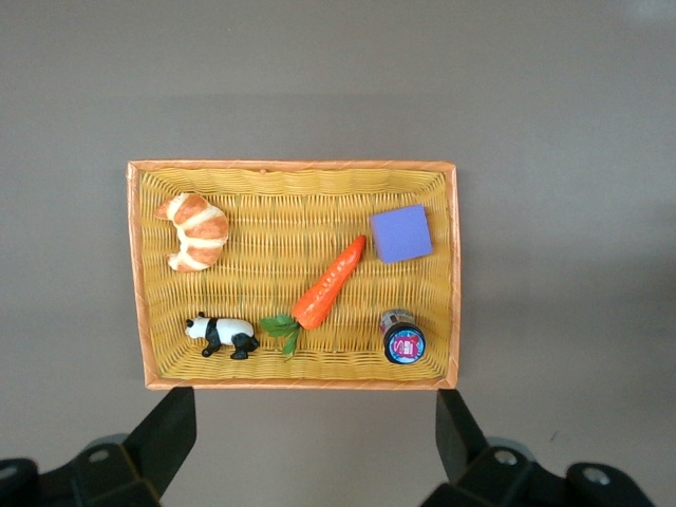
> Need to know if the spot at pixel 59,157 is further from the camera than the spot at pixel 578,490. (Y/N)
Y
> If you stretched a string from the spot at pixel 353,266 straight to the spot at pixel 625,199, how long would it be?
~0.386 meters
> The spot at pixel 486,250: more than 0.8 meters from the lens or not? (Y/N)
N
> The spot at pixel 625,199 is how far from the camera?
0.556 meters, roughly.
